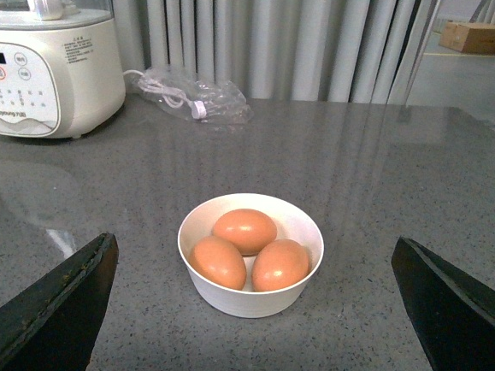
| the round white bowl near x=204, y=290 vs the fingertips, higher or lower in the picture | lower |
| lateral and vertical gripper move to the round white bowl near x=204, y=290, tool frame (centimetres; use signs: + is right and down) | (-2, 14) |
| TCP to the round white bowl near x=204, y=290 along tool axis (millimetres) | 101 |
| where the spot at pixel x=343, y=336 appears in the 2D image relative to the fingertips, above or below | below |
